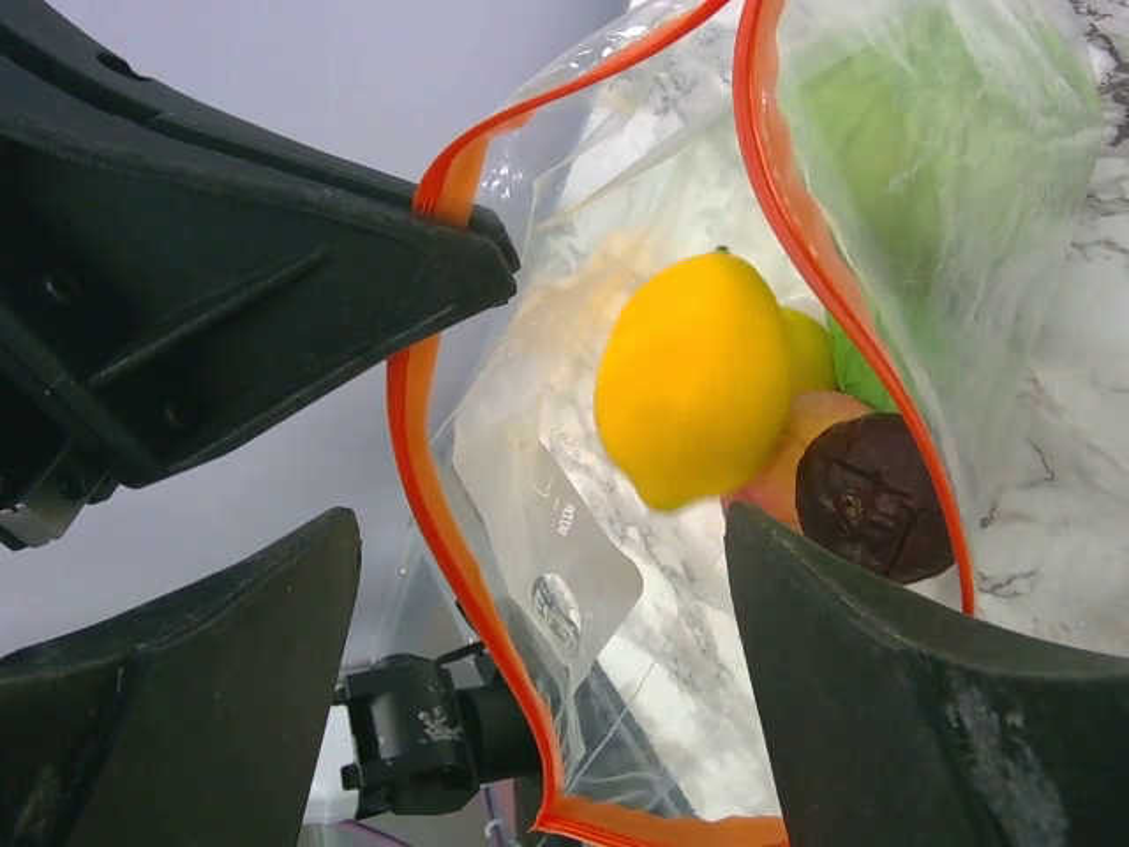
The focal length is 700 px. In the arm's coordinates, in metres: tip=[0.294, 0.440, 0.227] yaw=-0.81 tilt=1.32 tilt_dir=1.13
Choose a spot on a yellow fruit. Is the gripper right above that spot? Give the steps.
Yellow fruit: pixel (692, 397)
Spot straight below the gripper: (993, 553)
Error right in the image ~ -0.023 m
Error up in the image ~ 0.045 m
Image right, in the arm's axes = (cos(yaw), sin(yaw)) = (cos(-0.81), sin(-0.81)) = (0.689, -0.724)
Image up, in the arm's axes = (-sin(yaw), cos(yaw)) = (0.724, 0.689)
Move = error right * image right + error up * image up = -0.023 * (0.689, -0.724) + 0.045 * (0.724, 0.689) = (0.017, 0.048) m
Target = tip + move = (0.294, 0.440) + (0.017, 0.048) = (0.311, 0.488) m
Length of the move = sqrt(0.017**2 + 0.048**2) = 0.051 m
Lined up (within 0.02 m)? 0.051 >= 0.02, so no
